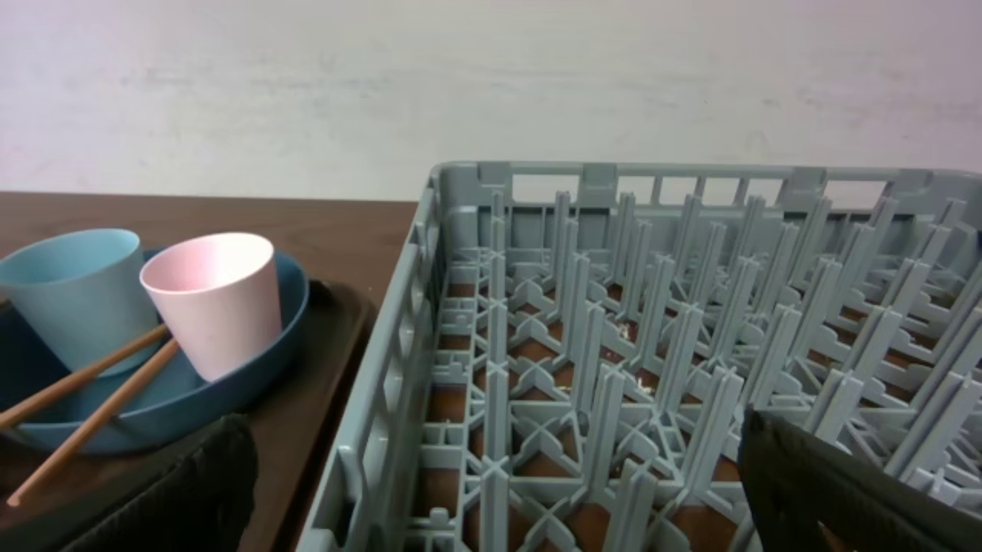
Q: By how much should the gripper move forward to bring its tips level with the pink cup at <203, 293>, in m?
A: approximately 0.178 m
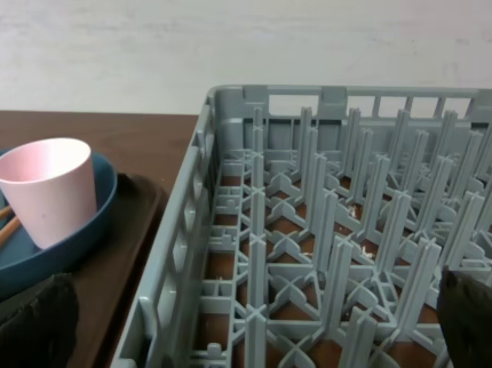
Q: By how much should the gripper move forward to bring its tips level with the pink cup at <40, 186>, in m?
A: approximately 0.178 m
